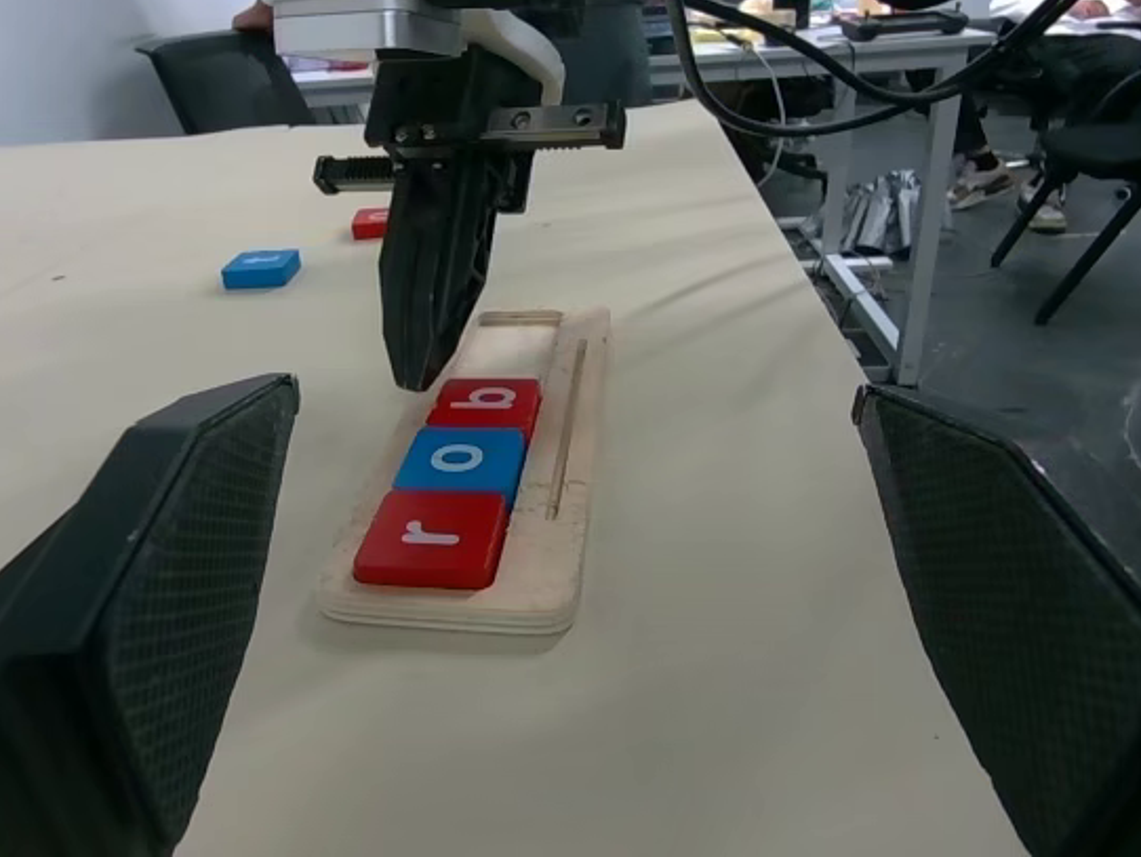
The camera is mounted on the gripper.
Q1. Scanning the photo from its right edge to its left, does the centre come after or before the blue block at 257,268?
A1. before

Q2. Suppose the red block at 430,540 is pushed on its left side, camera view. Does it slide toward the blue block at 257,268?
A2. no

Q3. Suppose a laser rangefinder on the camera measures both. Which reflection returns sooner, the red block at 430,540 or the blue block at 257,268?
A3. the red block

